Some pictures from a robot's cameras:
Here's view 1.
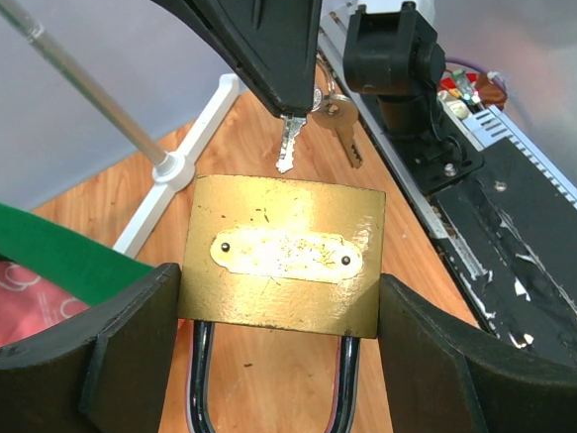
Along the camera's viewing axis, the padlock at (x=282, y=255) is 13.8 cm out.
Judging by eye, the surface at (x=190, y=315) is 13.6 cm from the camera.
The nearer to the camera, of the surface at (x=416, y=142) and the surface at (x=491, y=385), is the surface at (x=491, y=385).
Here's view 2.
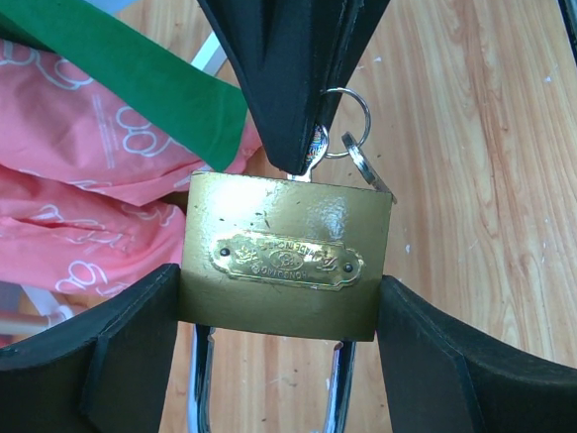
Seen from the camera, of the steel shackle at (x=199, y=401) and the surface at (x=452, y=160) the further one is the surface at (x=452, y=160).
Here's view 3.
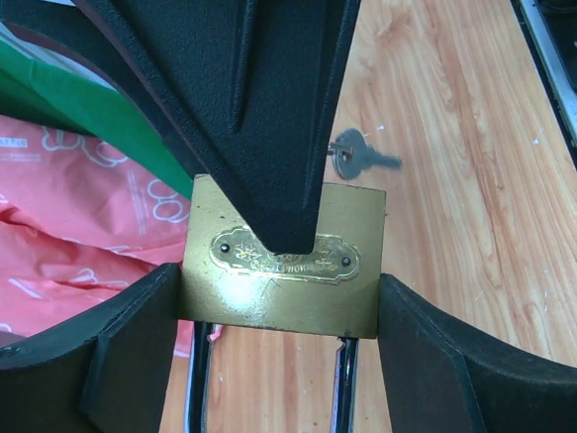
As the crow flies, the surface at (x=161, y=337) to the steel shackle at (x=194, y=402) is 3.0 cm.
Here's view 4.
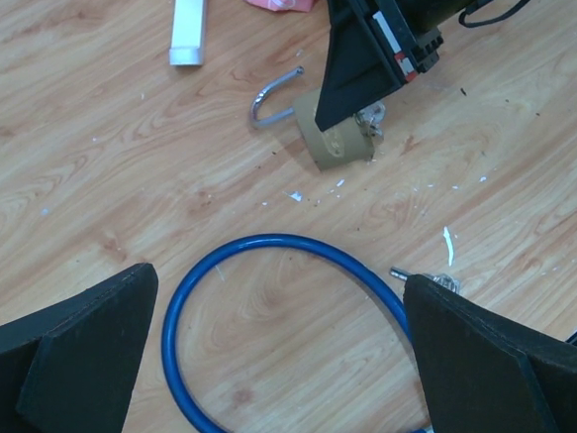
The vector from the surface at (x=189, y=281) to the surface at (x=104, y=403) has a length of 24.5 cm.
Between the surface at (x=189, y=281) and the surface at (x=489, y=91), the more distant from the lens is the surface at (x=489, y=91).
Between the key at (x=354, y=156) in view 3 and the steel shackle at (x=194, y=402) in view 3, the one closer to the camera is the steel shackle.
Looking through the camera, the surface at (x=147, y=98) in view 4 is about 42.9 cm away.
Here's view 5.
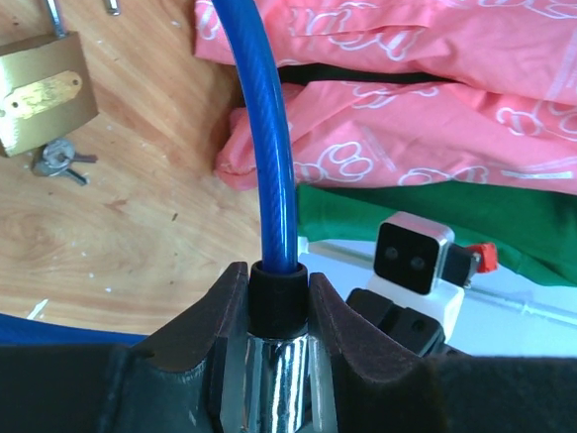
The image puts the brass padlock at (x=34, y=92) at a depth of 22.3 cm.
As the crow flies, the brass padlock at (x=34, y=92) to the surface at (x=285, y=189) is 17.6 cm.
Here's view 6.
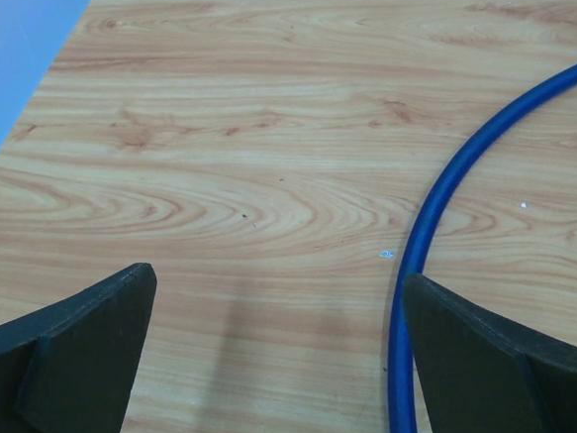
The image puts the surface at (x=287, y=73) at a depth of 31.8 cm.
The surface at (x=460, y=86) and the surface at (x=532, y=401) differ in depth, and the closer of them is the surface at (x=532, y=401).
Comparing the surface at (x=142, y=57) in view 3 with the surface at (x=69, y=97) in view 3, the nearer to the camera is the surface at (x=142, y=57) in view 3.
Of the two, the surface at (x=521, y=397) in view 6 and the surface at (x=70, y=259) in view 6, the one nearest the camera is the surface at (x=521, y=397) in view 6.
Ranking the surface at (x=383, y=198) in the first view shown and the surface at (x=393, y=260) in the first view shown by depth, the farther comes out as the surface at (x=393, y=260) in the first view shown.
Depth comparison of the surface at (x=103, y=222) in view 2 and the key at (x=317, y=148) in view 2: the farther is the surface at (x=103, y=222) in view 2.
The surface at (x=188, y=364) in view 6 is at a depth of 21.6 cm.
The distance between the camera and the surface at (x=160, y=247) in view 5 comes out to 39.2 cm.
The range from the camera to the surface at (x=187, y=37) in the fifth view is 35.2 cm.
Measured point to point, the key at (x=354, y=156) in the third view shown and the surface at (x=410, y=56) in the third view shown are 12.7 cm apart.
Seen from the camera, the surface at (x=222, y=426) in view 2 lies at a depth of 37.5 cm.
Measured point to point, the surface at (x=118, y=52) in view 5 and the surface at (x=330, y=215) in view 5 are 20.9 cm apart.
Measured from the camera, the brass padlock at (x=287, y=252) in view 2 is 13.6 cm away.
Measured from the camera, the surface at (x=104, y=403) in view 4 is 10.7 cm away.
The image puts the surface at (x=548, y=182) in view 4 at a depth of 37.6 cm.
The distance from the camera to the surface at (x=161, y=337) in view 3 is 11.8 cm.
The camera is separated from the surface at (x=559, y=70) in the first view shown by 47.5 cm.
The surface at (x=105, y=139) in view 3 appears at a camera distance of 29.2 cm.
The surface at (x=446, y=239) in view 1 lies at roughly 41.8 cm from the camera.
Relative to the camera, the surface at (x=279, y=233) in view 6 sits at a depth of 25.0 cm.
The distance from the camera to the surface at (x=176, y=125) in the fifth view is 36.8 cm.
